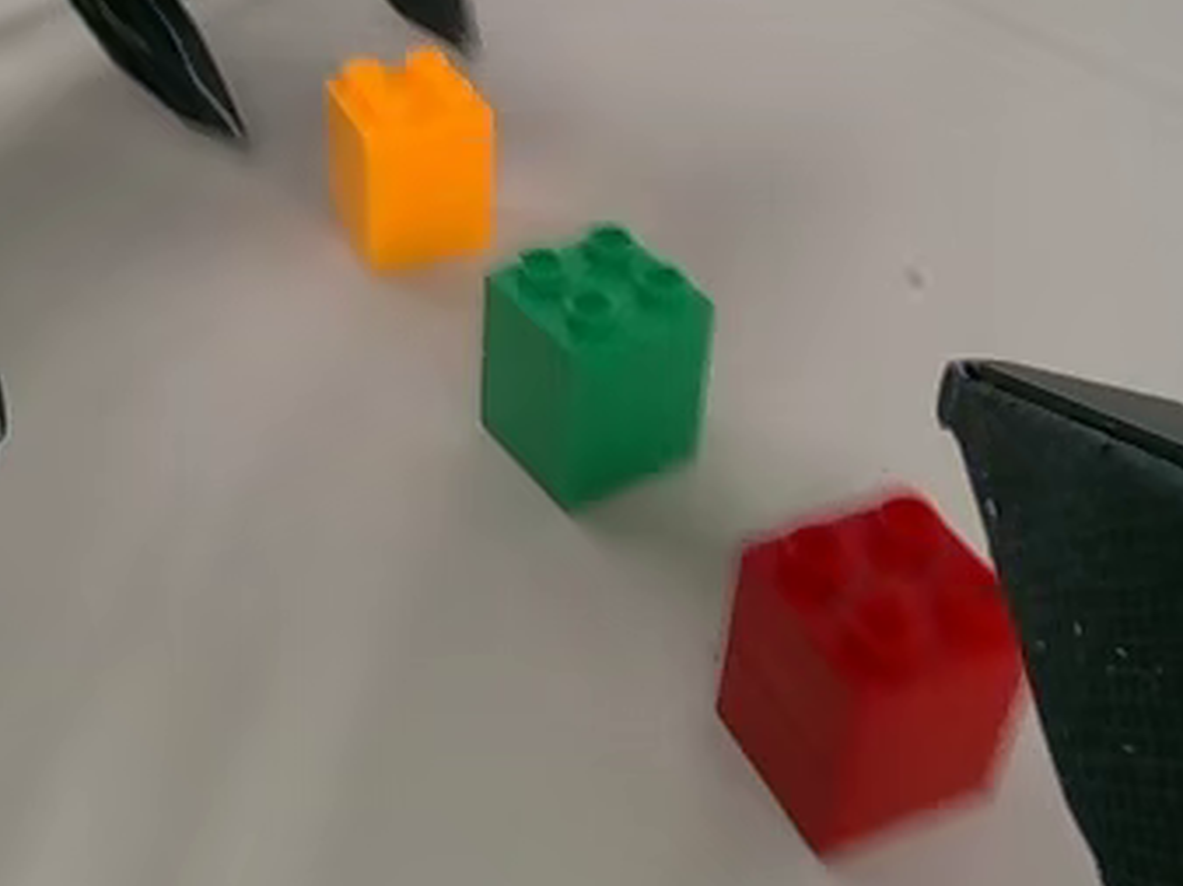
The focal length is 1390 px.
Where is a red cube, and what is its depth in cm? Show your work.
Pixel: (873, 670)
Edges: (816, 522), (915, 813)
Span in the image = sqrt((915 - 816)**2 + (813 - 522)**2) = 307 px
Real span ~ 4.3 cm
Depth = focal length * real span / span in the image = 1390 * 4.3 / 307 = 19.5 cm
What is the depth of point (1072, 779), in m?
0.09
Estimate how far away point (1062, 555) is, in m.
0.09
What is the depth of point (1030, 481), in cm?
9.2
